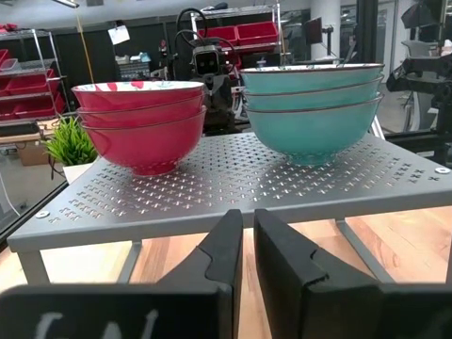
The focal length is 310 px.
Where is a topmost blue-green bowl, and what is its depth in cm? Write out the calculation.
Position in the image: (282, 79)
Edge pixels: (244, 81), (378, 75)
Apparent span = sqrt((378 - 244)**2 + (81 - 75)**2) = 134 px
Real span ~ 10.0 cm
Depth = focal length * real span / apparent span = 310 * 10.0 / 134 = 23.1 cm
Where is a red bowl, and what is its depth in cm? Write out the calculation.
Position in the image: (147, 149)
Edge pixels: (98, 152), (199, 138)
Apparent span = sqrt((199 - 98)**2 + (152 - 138)**2) = 102 px
Real span ~ 9.0 cm
Depth = focal length * real span / apparent span = 310 * 9.0 / 102 = 27.4 cm
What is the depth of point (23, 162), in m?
3.964
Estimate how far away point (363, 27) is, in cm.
70.4
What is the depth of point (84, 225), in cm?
20.6
